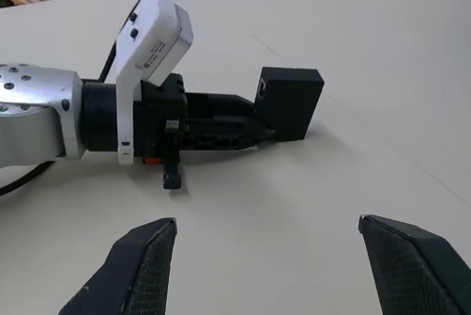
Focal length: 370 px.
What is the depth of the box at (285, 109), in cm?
28.0
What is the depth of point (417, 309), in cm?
7.2
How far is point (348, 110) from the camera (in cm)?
33.7
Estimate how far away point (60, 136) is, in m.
0.24
